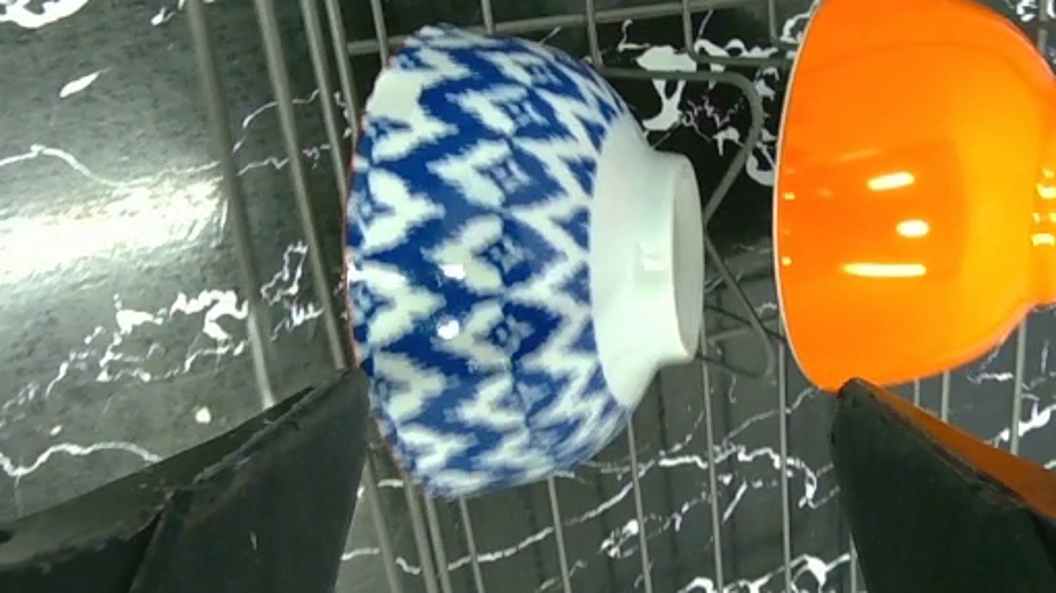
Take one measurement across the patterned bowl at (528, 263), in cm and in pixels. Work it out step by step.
Real size: about 9.7 cm
Edge pixels: (523, 42), (523, 482)
Size in the image = 482 - 42 = 440 px
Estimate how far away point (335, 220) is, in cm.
24.9
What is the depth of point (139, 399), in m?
0.244
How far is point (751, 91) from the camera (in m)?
0.281
